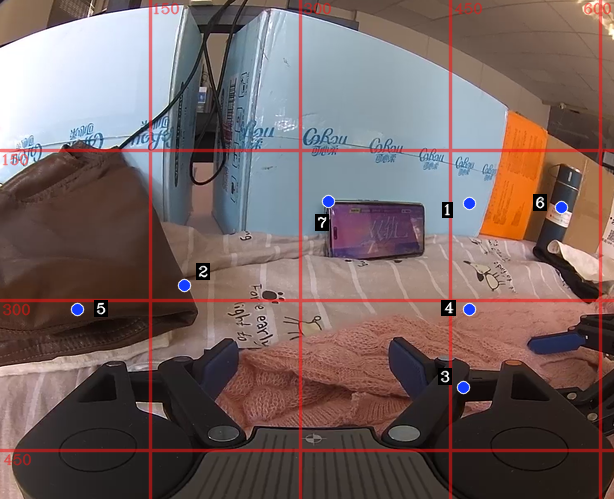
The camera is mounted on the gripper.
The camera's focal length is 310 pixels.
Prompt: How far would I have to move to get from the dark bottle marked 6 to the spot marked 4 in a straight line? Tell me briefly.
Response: I get 54.6 centimetres.

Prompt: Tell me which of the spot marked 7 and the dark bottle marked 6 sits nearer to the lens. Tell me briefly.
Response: It looks like the spot marked 7 is nearer.

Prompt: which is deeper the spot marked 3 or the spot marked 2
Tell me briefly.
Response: The spot marked 2 is the farther one.

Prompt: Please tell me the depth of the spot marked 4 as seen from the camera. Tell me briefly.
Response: The spot marked 4 sits about 25.6 centimetres away.

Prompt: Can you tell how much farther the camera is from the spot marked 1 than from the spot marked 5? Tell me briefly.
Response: Approximately 36.2 centimetres.

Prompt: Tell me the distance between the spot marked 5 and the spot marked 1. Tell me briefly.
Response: 55.3 centimetres

